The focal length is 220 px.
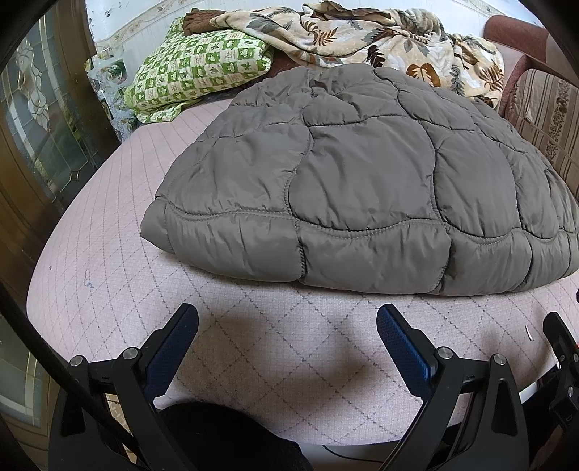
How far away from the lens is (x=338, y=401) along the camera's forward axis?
125 millimetres

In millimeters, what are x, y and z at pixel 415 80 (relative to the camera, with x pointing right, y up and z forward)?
(162, 205, 193)

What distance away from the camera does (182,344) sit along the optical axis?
0.09 meters

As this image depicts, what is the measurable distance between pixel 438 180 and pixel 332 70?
0.22m

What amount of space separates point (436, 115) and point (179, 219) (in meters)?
0.22

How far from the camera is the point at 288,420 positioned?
0.403ft

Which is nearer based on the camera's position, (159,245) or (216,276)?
(159,245)

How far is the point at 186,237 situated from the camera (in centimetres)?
14.0

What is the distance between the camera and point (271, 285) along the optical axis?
0.18 m

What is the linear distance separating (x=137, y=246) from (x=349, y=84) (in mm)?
312

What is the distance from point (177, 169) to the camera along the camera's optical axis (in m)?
0.17

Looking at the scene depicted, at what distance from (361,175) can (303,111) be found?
103 mm

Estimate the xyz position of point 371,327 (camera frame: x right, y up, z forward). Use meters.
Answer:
(0.062, -0.063, 0.149)

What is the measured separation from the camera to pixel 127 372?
51mm

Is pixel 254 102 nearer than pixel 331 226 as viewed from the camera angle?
No

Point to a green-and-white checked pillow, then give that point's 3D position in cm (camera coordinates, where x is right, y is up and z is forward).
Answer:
(203, 69), at (-23.4, 47.5, 44.1)

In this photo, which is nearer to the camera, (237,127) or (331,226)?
(331,226)

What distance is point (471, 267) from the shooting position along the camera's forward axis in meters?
0.11
